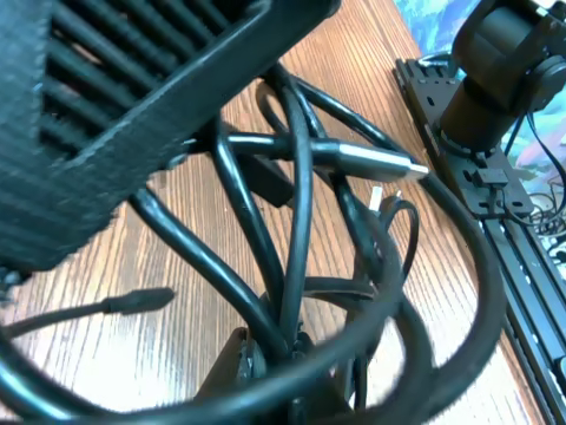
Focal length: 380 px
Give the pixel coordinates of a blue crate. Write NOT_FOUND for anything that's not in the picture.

NOT_FOUND

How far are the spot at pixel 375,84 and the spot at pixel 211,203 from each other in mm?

About 277 millimeters, straight-line.

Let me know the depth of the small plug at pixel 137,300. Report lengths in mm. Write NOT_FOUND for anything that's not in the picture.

Its depth is about 299 millimeters.

